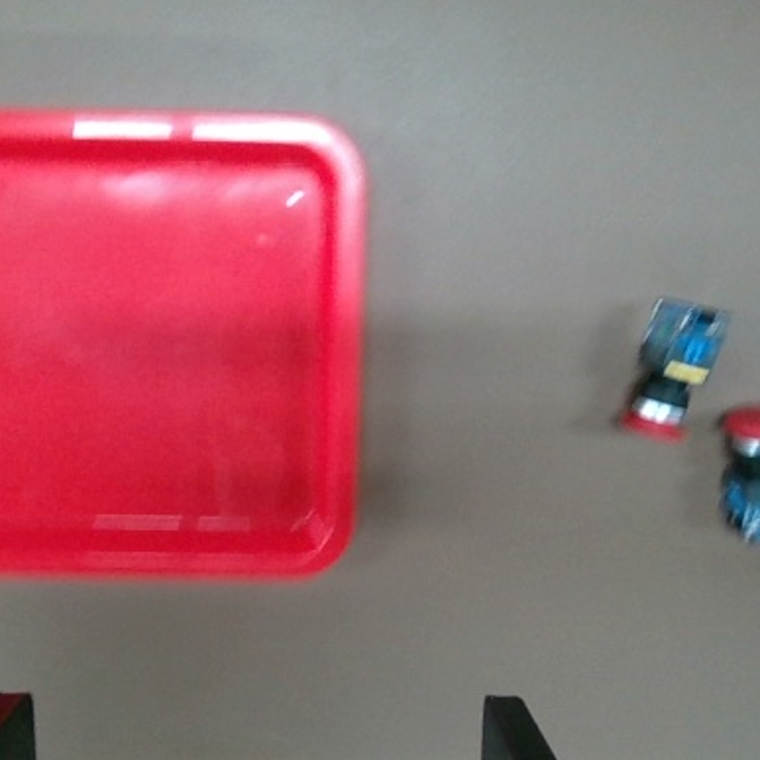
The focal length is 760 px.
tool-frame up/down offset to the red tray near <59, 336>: Up by 8.9 centimeters
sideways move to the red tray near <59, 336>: Left by 13.7 centimeters
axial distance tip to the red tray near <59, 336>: 29.3 centimeters
